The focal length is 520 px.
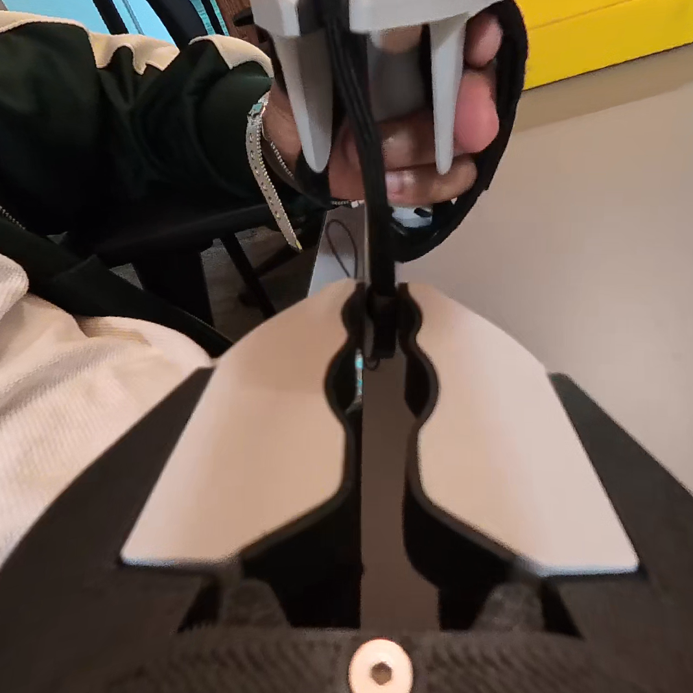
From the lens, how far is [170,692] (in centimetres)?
5.3

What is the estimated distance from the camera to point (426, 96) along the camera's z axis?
6.52 inches

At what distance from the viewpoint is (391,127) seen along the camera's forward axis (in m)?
0.17

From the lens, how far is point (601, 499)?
7.2 centimetres

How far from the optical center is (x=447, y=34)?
0.365ft

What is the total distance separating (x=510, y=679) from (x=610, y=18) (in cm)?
50.0

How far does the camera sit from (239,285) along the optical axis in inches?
63.83

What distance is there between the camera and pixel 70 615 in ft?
0.21

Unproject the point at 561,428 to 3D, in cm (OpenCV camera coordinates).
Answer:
(3.5, 1.3, 8.3)

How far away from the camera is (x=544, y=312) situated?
0.824ft

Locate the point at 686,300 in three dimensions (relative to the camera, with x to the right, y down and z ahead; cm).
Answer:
(15.8, -2.2, 22.9)

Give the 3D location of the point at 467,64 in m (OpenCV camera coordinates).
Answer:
(0.036, -0.084, 0.147)

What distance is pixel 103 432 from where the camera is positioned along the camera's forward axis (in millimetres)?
222

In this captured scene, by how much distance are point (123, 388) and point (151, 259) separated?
0.660 ft
